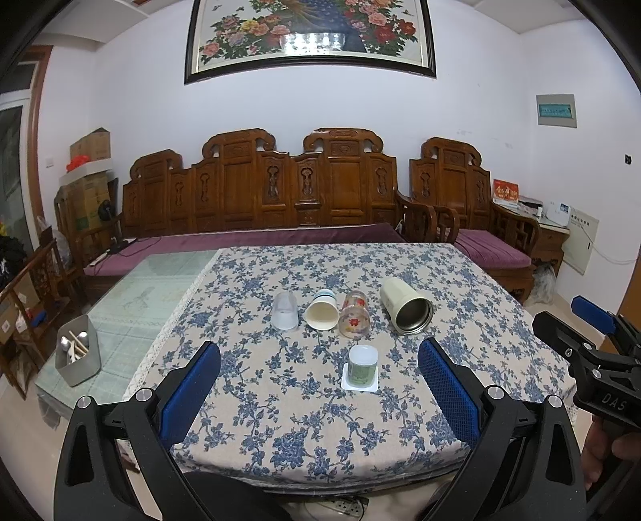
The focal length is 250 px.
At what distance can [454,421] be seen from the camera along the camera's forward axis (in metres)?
0.07

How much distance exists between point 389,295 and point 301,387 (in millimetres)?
273

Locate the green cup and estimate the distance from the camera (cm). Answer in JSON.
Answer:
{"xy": [363, 363], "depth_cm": 35.9}

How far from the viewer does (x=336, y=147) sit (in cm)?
145.4

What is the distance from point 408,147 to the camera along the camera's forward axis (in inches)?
57.90

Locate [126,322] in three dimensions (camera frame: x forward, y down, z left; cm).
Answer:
(51.6, 14.0, 53.7)

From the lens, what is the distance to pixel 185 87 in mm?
1220

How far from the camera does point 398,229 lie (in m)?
1.44

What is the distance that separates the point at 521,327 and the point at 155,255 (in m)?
1.37

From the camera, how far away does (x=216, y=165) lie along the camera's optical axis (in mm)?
1467

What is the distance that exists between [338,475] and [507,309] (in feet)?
2.00

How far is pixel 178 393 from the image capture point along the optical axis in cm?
7.0

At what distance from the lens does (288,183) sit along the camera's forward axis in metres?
1.51

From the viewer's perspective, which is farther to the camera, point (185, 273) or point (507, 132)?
point (507, 132)

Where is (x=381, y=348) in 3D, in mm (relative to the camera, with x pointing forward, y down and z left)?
(467, 152, -123)

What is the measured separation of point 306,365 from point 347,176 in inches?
53.18

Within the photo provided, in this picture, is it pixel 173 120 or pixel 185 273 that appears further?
pixel 173 120

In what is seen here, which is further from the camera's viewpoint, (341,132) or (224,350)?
(341,132)
